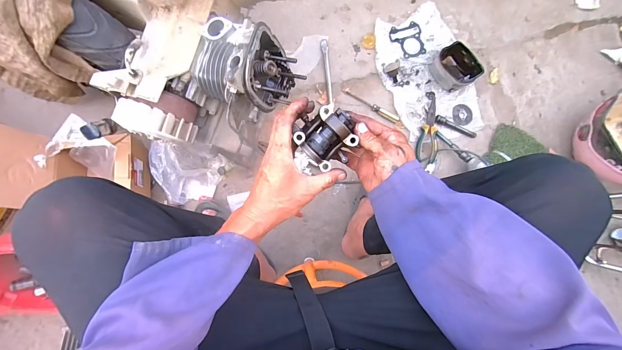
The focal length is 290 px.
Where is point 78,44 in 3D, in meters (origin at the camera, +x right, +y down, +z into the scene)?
(-0.367, -0.207, 0.457)

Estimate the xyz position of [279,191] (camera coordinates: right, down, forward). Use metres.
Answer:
(-0.039, 0.020, 0.358)

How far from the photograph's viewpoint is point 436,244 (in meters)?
0.35

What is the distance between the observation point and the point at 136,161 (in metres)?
0.67

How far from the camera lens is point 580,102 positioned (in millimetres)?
832

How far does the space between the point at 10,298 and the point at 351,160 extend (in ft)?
2.56

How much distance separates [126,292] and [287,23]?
2.374 ft

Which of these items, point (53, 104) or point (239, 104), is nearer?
point (239, 104)

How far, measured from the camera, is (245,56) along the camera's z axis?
402 mm

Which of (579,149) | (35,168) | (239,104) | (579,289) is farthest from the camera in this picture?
(579,149)

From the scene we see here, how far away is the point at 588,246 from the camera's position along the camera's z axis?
349mm

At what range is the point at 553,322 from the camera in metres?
0.28

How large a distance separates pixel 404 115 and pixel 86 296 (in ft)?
2.50

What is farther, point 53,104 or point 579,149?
point 579,149

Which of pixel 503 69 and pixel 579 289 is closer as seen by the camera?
pixel 579 289

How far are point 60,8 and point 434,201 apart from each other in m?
0.57

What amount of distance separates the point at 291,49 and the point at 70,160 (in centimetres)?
59.3

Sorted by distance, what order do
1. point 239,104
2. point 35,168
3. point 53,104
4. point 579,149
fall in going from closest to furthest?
point 239,104 → point 35,168 → point 53,104 → point 579,149

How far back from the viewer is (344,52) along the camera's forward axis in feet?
2.62

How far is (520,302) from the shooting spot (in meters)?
0.31

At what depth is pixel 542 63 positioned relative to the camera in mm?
838

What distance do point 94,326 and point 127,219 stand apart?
118 millimetres

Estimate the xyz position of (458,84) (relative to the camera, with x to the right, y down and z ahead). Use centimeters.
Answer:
(38.3, -23.5, 74.7)
